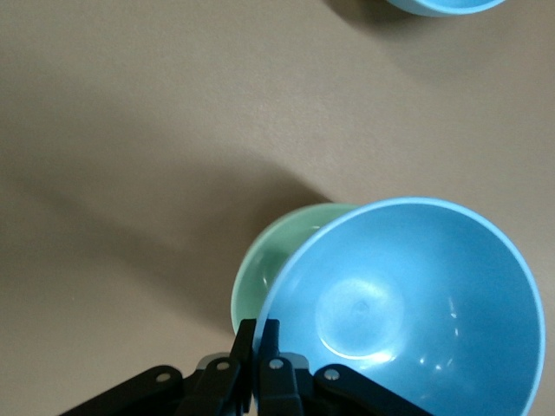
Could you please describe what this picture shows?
The picture shows a black gripper grasping the edge of a blue bowl that partly covers a pale green bowl, with part of another blue item visible at the top of a beige surface.
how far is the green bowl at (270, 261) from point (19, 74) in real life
19.5 cm
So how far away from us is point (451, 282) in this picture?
17.7 cm
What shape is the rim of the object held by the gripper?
The rim is round.
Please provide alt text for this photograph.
A black robotic gripper holds a blue bowl above a green bowl on a plain beige surface.
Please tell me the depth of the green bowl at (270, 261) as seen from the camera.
23.0 cm
